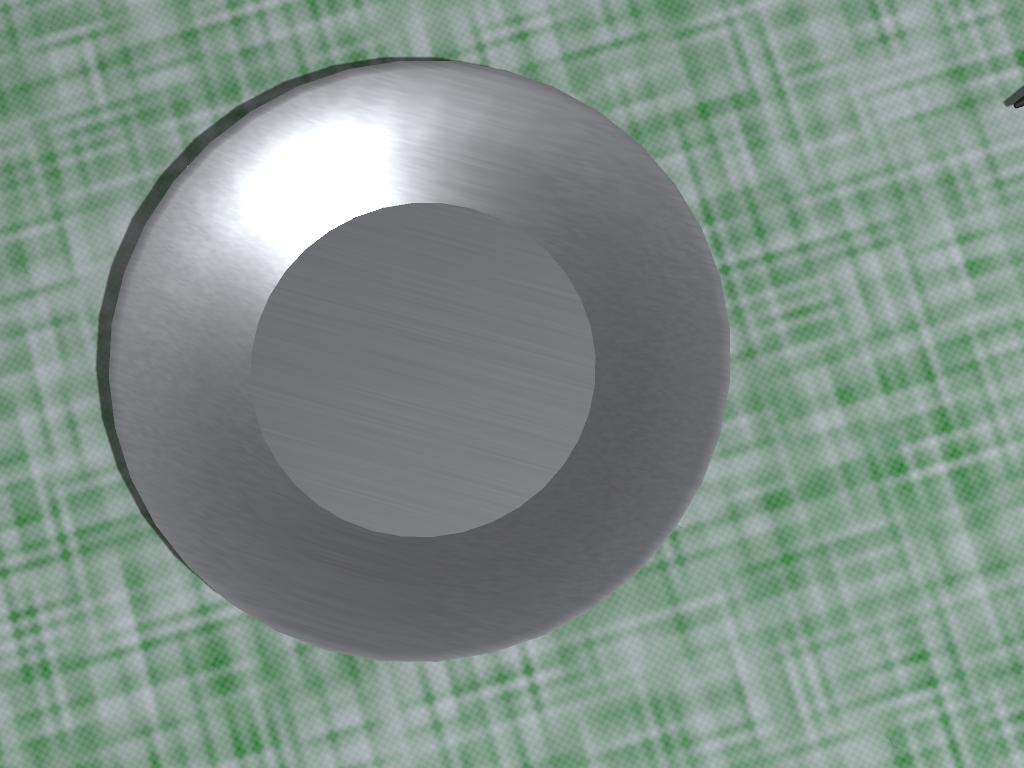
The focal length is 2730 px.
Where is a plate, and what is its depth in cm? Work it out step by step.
Position in the image: (419, 361)
Opposite edges: (110, 361), (729, 361)
Size in pixels = 729 - 110 = 619 px
Real size ≈ 17.8 cm
Depth = focal length × real size / size in pixels = 2730 × 17.8 / 619 = 78.5 cm
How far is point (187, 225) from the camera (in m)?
0.800
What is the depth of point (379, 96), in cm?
80.8
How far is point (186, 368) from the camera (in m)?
0.795
